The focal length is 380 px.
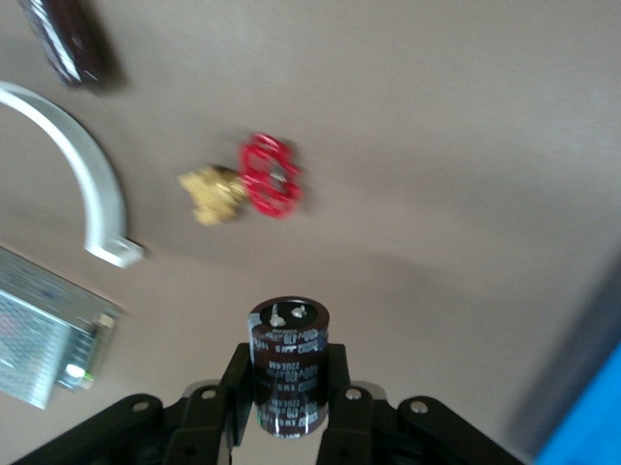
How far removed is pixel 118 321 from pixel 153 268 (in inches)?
2.54

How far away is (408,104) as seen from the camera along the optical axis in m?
0.233

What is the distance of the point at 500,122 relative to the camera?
23.1 centimetres

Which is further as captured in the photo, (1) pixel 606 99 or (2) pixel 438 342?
(2) pixel 438 342

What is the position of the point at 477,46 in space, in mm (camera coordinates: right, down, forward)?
(96, -111, 218)

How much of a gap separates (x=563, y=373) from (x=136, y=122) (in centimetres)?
36.8

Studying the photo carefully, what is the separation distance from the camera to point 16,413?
0.368 metres

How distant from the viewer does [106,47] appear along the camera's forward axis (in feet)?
0.787

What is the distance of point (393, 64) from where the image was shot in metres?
0.226

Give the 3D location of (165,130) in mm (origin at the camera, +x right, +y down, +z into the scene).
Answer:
(-101, -73, 255)

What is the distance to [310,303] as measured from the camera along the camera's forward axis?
0.154 meters

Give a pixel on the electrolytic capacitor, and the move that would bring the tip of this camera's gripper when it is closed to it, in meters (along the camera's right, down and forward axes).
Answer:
[289,363], offset (0.002, -0.017, -0.030)

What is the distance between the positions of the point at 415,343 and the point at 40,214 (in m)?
0.308

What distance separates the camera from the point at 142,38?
0.773 ft

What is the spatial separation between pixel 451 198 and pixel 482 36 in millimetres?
97

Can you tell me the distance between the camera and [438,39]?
0.719ft

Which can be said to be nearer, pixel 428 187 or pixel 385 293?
pixel 428 187

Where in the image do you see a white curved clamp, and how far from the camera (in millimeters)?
(93,190), 250 millimeters

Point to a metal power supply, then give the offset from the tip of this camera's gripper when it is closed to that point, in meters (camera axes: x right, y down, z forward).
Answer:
[44, 339], offset (-0.196, 0.017, 0.121)

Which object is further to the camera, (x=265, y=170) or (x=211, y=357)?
(x=211, y=357)
